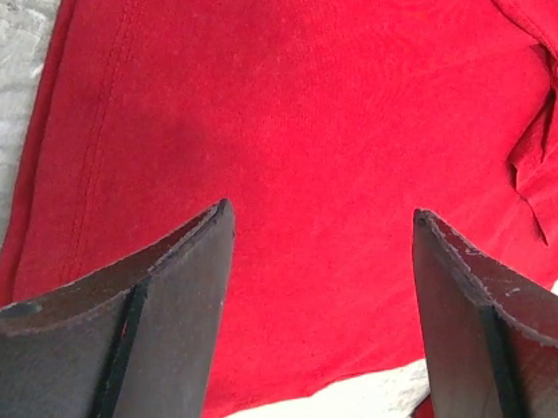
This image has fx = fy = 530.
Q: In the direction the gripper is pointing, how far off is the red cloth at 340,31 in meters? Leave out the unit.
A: 0.144
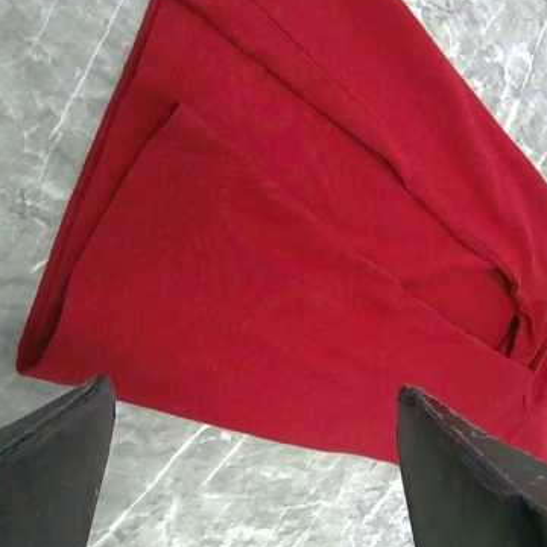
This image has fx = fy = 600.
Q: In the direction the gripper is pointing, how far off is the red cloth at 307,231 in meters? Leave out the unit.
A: 0.175
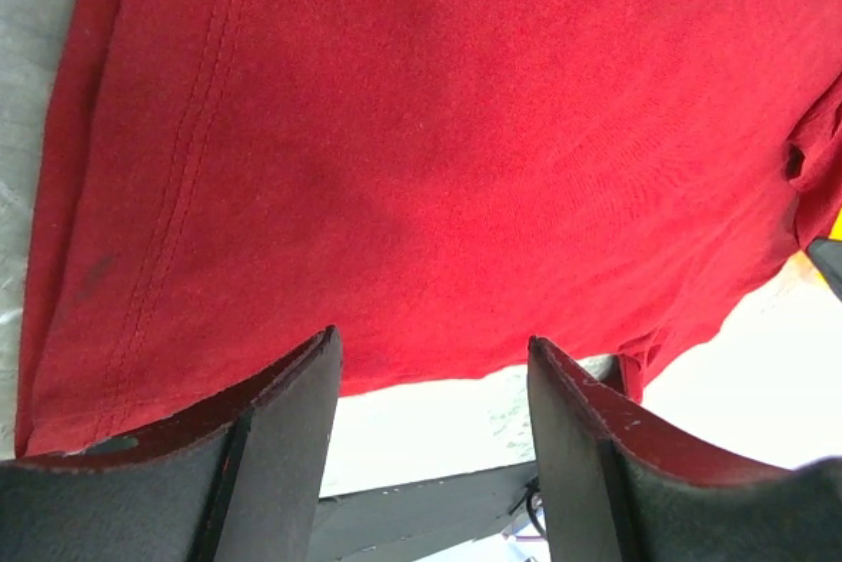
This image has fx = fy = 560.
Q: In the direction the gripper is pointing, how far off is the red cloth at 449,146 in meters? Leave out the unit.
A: 0.074
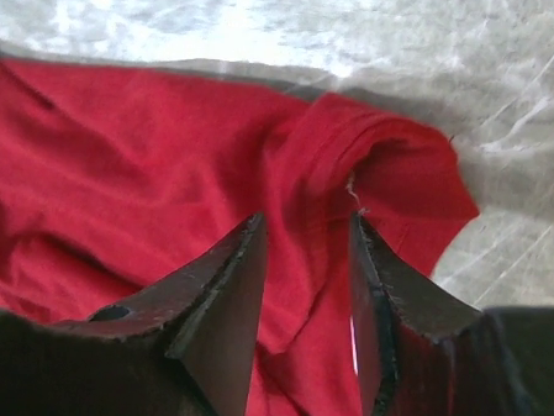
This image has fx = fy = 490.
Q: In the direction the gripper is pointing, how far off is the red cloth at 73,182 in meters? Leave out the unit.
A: 0.046
